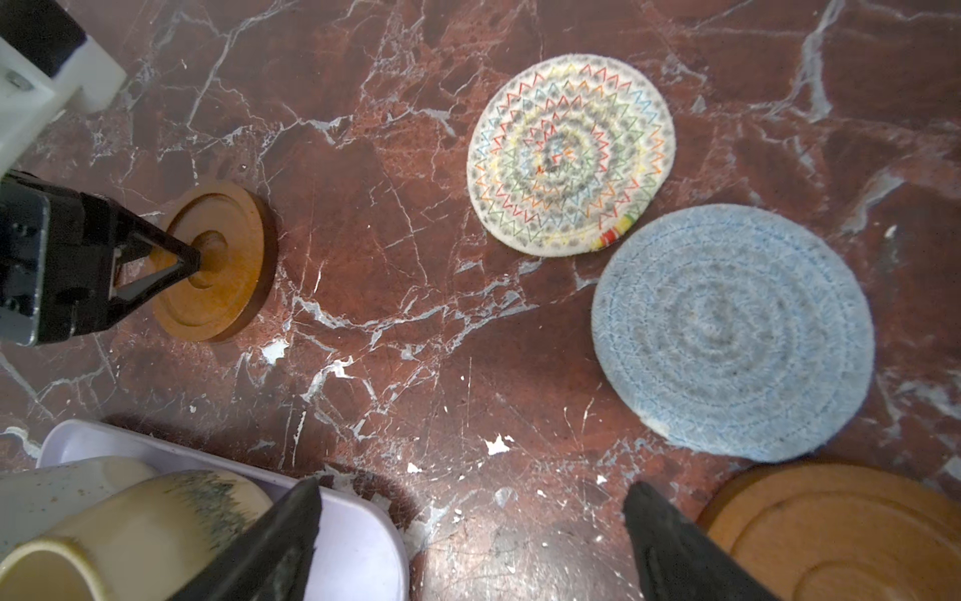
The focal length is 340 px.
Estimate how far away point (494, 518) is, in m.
0.174
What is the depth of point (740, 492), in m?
0.140
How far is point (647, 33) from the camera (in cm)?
18.5
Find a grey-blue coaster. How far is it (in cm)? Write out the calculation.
Position in the image: (732, 326)
Edges: (712, 453), (754, 208)
Span in pixels = sqrt((754 - 712)**2 + (453 - 208)**2) = 249 px
Actual span ~ 10.4 cm
Distance = focal length * actual span / span in pixels = 340 * 10.4 / 249 = 14.2 cm
